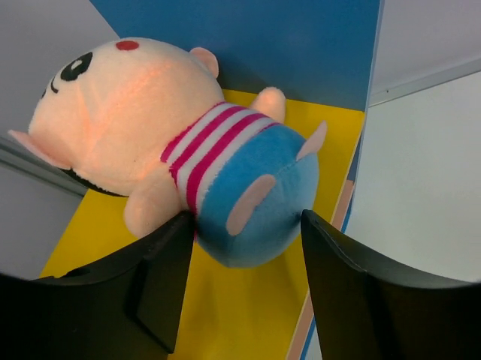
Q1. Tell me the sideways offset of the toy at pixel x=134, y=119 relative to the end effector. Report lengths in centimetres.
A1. Probably 4.9 cm left.

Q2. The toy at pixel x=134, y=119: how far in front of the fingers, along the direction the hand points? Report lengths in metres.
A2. Still 0.021 m.

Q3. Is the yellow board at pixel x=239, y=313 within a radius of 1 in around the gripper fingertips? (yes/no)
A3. No

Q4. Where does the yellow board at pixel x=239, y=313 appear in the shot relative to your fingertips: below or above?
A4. In the shot, the yellow board at pixel x=239, y=313 is below the fingertips.

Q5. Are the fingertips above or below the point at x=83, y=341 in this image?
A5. The fingertips appear above the point at x=83, y=341 in the image.

